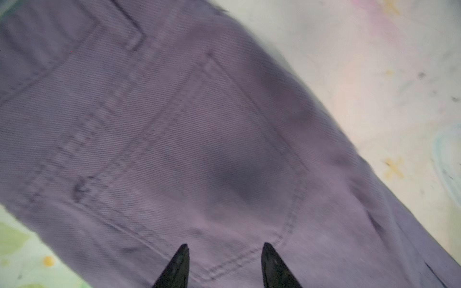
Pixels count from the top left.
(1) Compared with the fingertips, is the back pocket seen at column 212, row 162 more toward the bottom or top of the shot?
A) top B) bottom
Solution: A
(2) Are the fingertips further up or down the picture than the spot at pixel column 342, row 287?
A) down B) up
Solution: B
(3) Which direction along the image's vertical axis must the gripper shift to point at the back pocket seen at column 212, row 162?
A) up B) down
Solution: A
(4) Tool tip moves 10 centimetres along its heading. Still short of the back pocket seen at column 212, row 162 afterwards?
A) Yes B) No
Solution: B
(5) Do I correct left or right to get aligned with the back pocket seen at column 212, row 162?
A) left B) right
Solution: A
